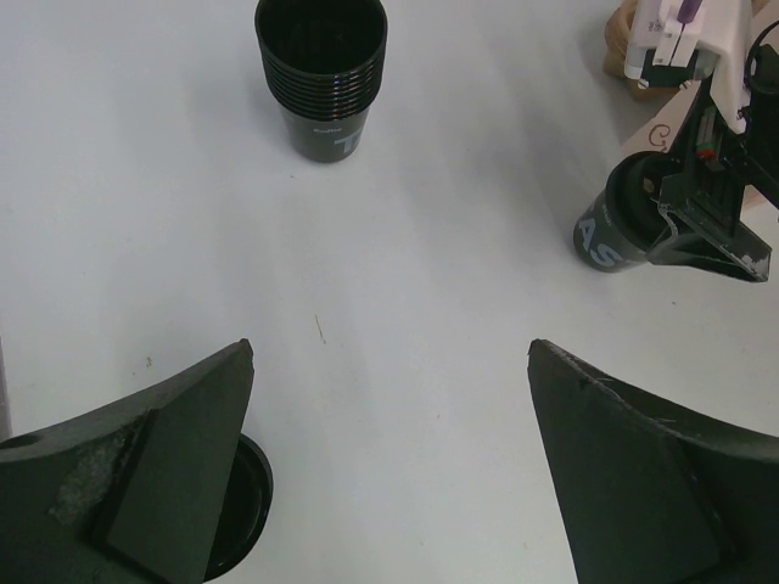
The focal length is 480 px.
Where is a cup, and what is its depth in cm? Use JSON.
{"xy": [323, 48], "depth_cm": 36.6}
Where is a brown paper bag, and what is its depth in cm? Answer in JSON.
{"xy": [655, 136], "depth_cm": 43.7}
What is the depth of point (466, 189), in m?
0.453
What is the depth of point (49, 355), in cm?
37.3
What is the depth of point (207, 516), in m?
0.114
